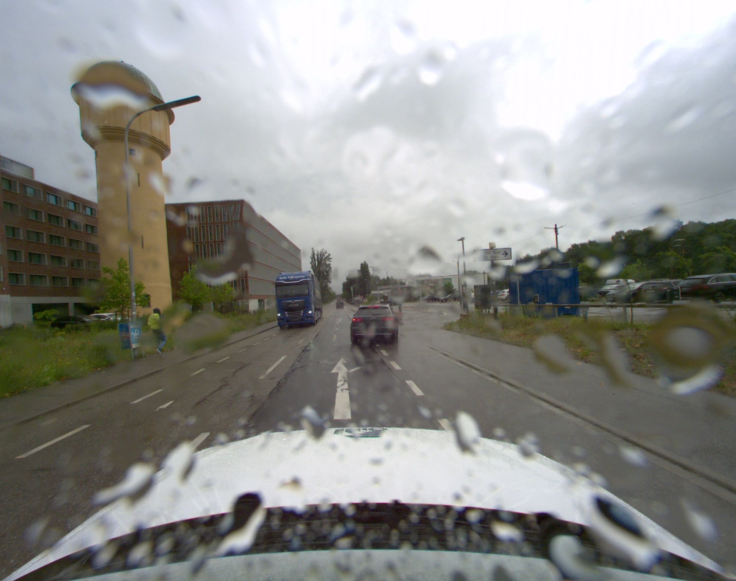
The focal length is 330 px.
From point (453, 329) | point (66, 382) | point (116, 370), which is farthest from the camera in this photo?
point (453, 329)

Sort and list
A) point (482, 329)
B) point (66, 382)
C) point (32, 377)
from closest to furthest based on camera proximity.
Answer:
point (32, 377) < point (66, 382) < point (482, 329)

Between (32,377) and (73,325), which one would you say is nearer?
(32,377)

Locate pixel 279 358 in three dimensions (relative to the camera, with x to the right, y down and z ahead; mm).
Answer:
(-2602, 1951, 9449)

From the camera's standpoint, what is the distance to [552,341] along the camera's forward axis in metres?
8.69

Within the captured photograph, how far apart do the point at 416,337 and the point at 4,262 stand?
162ft

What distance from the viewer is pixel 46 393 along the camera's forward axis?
6.94 m

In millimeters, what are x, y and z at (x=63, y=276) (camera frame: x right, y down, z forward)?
(-46129, -2011, 48275)

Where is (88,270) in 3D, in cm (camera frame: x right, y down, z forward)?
(-4626, -331, 5306)

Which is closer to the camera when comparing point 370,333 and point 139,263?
point 370,333

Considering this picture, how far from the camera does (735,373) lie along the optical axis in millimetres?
4739

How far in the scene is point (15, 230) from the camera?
41763 mm

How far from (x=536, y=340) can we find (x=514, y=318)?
157 inches

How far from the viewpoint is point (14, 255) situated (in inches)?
1637

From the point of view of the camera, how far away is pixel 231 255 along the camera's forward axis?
60504 mm

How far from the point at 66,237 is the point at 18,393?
193 ft

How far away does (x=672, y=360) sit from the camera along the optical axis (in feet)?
19.1

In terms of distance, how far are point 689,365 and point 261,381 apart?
740 cm

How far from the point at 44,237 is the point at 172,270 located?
58.2ft

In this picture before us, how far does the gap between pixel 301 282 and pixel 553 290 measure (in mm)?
14955

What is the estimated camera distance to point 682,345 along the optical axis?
6223 millimetres

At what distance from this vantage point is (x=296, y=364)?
817 centimetres

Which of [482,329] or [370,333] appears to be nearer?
[370,333]
